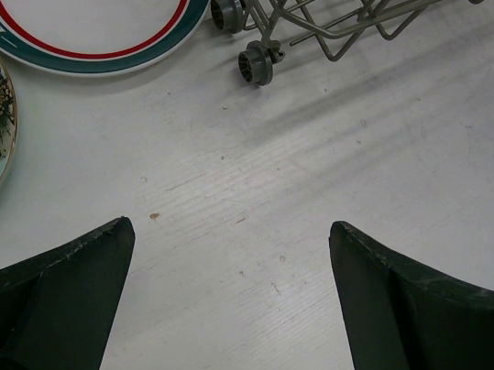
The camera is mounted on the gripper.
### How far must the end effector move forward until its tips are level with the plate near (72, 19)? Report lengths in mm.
205 millimetres

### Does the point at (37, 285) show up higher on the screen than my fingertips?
no

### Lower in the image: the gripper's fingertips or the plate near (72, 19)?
the gripper's fingertips

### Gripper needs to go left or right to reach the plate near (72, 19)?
left

